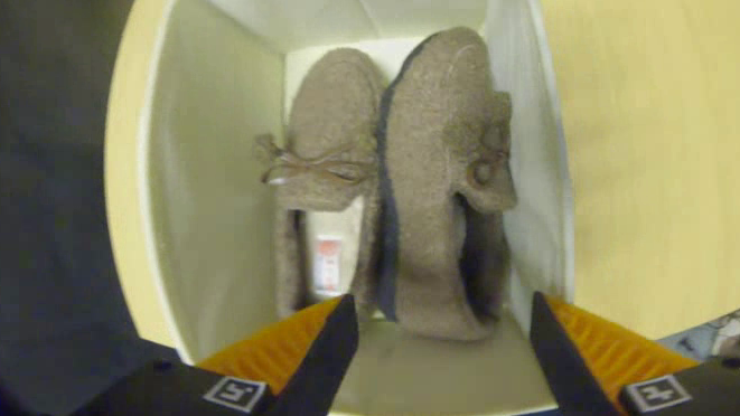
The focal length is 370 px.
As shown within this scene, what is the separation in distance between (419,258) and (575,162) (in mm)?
190

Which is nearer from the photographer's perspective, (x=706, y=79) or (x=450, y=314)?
(x=450, y=314)

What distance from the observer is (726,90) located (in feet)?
0.731

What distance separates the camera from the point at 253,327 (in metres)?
0.246

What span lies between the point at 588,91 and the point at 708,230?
8.03 inches

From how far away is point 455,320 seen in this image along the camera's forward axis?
184mm

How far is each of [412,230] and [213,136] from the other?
0.145 meters

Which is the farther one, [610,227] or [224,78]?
[610,227]

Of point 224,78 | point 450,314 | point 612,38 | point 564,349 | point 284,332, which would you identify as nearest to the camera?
point 564,349

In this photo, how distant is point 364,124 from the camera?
231mm

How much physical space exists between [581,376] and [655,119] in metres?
0.301

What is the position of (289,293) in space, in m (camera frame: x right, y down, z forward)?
(-0.061, 0.071, 0.257)

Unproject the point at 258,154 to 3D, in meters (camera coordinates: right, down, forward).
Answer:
(-0.088, -0.044, 0.274)

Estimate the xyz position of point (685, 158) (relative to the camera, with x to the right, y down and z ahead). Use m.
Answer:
(0.288, -0.045, 0.244)

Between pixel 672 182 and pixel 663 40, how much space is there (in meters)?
0.169

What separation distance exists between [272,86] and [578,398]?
1.017 ft

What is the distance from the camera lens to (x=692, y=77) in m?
0.234

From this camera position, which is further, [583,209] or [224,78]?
[583,209]

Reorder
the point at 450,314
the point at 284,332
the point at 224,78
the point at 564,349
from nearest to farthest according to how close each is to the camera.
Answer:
the point at 564,349
the point at 284,332
the point at 450,314
the point at 224,78

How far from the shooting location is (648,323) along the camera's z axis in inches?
10.39

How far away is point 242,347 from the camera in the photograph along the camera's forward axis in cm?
11.2

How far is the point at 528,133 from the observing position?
15.6cm

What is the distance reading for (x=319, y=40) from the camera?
278 mm
